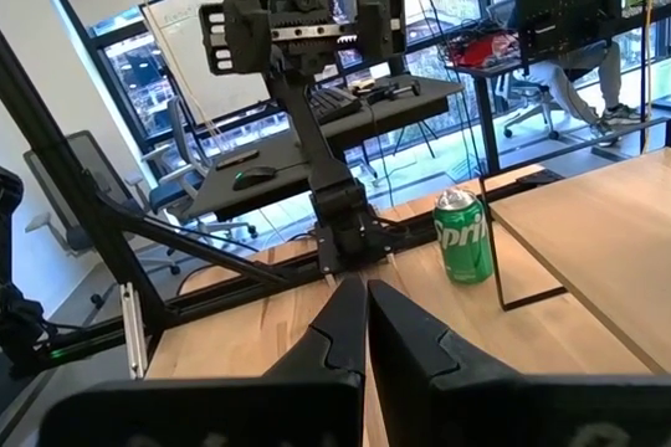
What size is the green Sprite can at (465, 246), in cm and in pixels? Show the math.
Physical size ≈ 13.2 cm
Endpoints: (453, 188), (473, 282)
Size in pixels = √((473 - 453)² + (282 - 188)²) = 96 px
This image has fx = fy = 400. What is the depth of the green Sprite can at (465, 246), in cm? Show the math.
Depth = focal length · physical size / size in pixels = 400 · 13.2 / 96 = 55.0 cm
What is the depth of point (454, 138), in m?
3.421
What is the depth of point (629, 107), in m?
2.708
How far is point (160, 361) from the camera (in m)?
0.621
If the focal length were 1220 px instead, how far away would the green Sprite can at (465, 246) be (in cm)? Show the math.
Depth = focal length · physical size / size in pixels = 1220 · 13.2 / 96 = 167.8 cm
